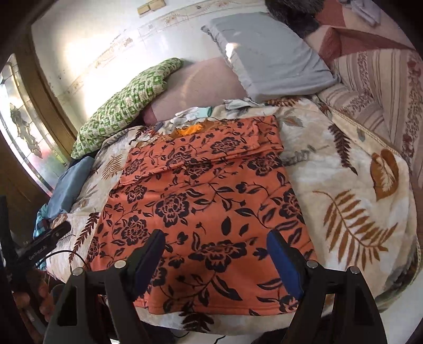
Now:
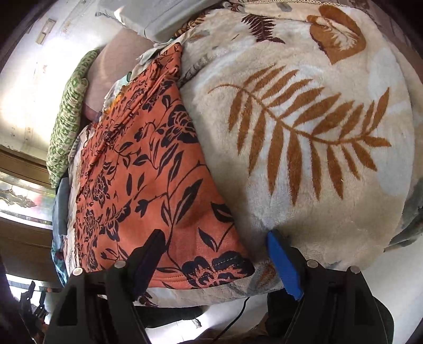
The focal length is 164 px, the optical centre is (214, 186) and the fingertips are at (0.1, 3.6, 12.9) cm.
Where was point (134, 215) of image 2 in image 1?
[252, 257]
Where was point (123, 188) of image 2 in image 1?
[216, 226]
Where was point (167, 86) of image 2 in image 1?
[279, 164]
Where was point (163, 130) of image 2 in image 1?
[280, 202]
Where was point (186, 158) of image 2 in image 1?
[304, 233]
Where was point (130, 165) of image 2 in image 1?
[231, 210]
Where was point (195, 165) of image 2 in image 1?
[309, 239]
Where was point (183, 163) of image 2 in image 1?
[303, 236]
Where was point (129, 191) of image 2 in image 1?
[226, 232]
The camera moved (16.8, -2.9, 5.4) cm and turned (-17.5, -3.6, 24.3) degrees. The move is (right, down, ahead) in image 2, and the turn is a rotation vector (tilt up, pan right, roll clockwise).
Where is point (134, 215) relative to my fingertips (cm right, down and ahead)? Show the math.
Match in image 1: (252, 257)
Lens distortion: too large to triangulate
Estimated depth ≈ 15.0 cm
Right of the camera ≈ -8.1 cm
Down from the camera ≈ 2.9 cm
Offset = (right, down, depth) − fingertips = (-8.1, 2.9, 15.0) − (0.1, 3.6, 12.9) = (-8.2, -0.7, 2.1) cm
Would closing now pinch that exact spot? no
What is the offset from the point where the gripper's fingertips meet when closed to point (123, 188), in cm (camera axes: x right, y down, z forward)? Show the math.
Match in image 1: (216, 226)
Lens distortion: too large to triangulate
Estimated depth ≈ 22.0 cm
Right of the camera ≈ -13.8 cm
Down from the camera ≈ 0.3 cm
Offset = (right, down, depth) − fingertips = (-13.8, 0.3, 22.0) − (0.1, 3.6, 12.9) = (-13.9, -3.3, 9.1) cm
Would closing now pinch that exact spot? no
